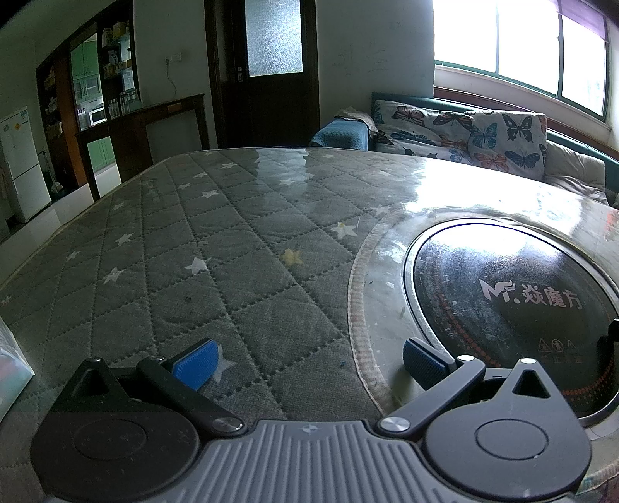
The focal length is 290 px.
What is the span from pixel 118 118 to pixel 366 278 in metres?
2.108

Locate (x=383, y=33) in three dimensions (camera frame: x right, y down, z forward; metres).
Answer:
(0.472, -1.567, 1.367)

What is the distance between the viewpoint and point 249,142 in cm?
228.5

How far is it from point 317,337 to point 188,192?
297mm

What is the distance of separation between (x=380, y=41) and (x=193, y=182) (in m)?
1.832

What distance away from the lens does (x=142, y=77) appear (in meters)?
1.900

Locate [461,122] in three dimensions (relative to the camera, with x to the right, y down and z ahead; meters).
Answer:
(0.882, -0.880, 1.368)

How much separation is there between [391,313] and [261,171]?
1.018ft

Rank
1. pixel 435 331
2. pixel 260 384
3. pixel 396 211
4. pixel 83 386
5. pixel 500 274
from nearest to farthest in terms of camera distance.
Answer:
pixel 83 386 < pixel 260 384 < pixel 435 331 < pixel 500 274 < pixel 396 211

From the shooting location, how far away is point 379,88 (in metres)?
1.594

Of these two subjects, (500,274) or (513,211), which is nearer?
(500,274)

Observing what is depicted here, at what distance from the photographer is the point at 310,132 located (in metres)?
1.948

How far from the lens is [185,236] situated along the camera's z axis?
265mm

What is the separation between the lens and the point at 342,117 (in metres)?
1.511

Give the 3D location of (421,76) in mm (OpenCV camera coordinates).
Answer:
(725, -1292, 1487)

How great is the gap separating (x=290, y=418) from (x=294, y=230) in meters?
0.177

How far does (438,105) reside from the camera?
146.2cm

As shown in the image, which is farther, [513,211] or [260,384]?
[513,211]

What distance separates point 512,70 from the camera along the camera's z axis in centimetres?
165.0

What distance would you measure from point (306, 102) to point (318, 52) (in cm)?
40.9

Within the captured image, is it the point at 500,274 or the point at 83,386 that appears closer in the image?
the point at 83,386

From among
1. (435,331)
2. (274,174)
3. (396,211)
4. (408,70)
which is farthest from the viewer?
(408,70)

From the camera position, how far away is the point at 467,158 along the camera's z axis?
1.380 meters
